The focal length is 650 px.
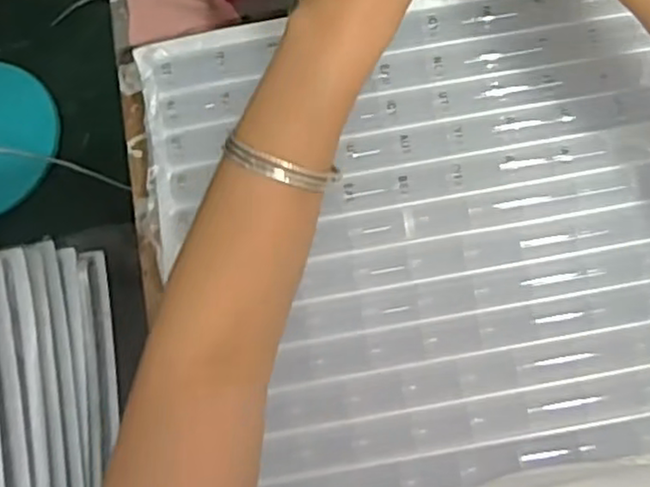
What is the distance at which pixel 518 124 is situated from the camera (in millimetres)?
435

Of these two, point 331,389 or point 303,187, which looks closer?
point 303,187

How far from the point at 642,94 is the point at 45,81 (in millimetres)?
1158

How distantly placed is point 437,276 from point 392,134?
0.102 meters

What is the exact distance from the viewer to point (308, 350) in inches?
18.20

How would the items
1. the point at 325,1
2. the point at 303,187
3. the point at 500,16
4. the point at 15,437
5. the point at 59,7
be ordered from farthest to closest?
the point at 59,7, the point at 15,437, the point at 500,16, the point at 303,187, the point at 325,1

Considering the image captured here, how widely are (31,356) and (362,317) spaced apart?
41.6 cm

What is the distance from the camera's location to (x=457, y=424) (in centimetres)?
44.0

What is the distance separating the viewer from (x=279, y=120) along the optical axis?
12.74 inches

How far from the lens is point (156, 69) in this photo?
470 mm

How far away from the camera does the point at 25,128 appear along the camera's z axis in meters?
1.235

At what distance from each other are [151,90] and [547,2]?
0.284 meters

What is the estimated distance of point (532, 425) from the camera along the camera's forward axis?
0.433 m

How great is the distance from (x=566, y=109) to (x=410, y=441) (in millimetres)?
243

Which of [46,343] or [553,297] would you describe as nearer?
[553,297]

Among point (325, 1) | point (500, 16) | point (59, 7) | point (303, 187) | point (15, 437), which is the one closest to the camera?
point (325, 1)

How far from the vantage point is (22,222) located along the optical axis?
1273mm

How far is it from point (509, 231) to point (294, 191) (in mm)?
169

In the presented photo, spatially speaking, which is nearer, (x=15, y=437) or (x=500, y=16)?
(x=500, y=16)

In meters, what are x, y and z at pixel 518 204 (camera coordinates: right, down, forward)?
(0.132, -0.026, 0.431)

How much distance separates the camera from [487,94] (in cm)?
43.7

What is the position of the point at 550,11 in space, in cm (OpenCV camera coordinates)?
(15.9, -16.3, 42.4)

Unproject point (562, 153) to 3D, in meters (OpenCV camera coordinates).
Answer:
(0.160, -0.059, 0.416)
